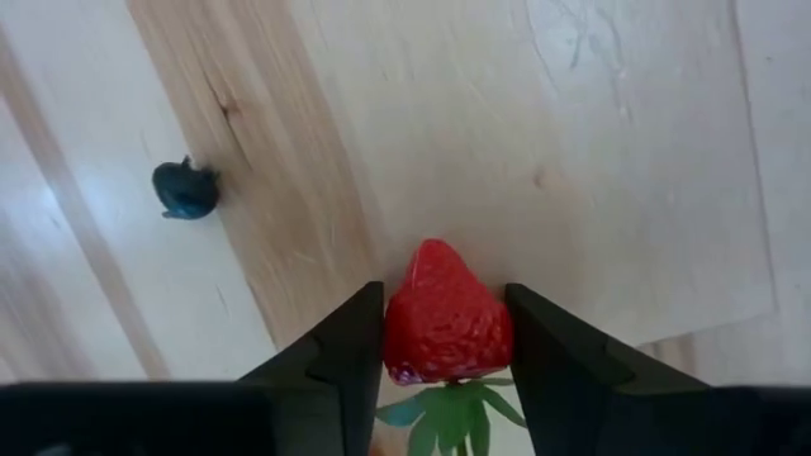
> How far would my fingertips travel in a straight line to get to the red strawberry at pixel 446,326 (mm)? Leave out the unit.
22
